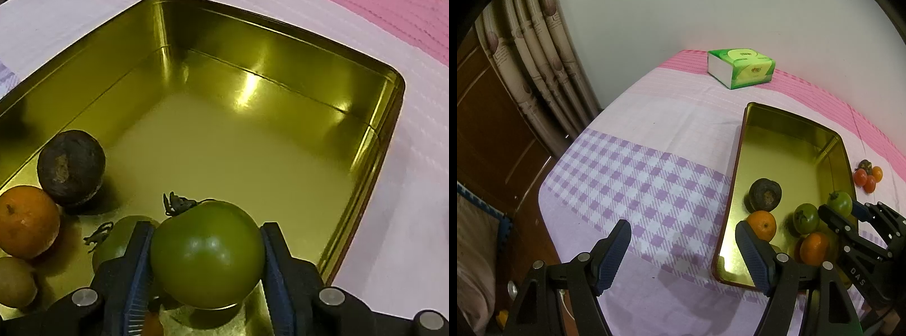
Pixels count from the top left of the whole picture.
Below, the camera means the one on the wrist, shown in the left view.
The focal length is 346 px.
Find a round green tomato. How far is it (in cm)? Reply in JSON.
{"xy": [207, 254], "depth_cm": 9.4}
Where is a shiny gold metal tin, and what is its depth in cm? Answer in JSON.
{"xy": [253, 76], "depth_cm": 22.9}
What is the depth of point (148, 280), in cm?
10.0
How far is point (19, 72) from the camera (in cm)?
25.2
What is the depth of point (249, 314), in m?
0.135
